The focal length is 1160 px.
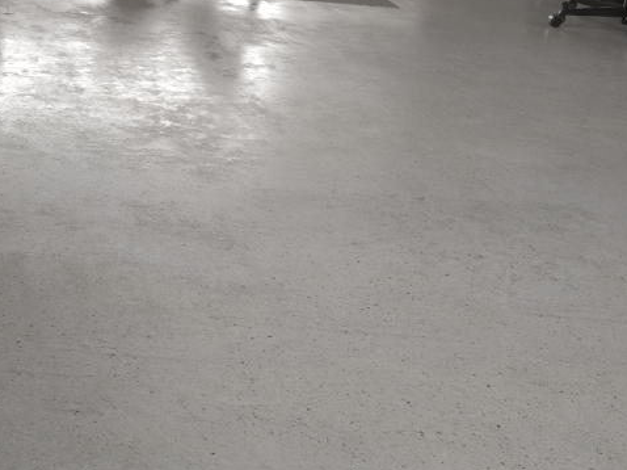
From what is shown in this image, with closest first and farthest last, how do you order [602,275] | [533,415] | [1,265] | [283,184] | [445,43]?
1. [533,415]
2. [1,265]
3. [602,275]
4. [283,184]
5. [445,43]

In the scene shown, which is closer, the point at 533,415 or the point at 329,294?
the point at 533,415

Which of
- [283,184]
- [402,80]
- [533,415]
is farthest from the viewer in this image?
[402,80]

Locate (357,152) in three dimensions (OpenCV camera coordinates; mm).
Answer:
(129, -243, 3450)

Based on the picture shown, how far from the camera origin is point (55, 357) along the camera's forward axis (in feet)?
6.99

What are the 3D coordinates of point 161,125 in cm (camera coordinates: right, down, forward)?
(-45, -32, 339)

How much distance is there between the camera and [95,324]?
2.26 meters

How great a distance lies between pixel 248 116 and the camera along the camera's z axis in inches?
142

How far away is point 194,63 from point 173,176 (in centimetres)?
111

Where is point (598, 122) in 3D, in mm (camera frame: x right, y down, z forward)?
(1003, -399, 4167)

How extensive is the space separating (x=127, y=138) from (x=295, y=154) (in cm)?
49

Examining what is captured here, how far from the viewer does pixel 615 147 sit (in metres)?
3.92

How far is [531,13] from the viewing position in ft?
19.1

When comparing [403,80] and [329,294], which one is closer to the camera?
[329,294]

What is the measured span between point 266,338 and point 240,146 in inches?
43.5

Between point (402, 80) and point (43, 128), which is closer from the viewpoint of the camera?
point (43, 128)

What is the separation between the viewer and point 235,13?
484cm

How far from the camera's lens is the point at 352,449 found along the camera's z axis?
204 centimetres

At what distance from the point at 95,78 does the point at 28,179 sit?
3.03 ft

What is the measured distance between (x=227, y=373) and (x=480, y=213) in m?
1.19

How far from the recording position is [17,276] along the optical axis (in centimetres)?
239

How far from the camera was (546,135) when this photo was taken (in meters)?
3.92

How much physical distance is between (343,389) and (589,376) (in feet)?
1.79
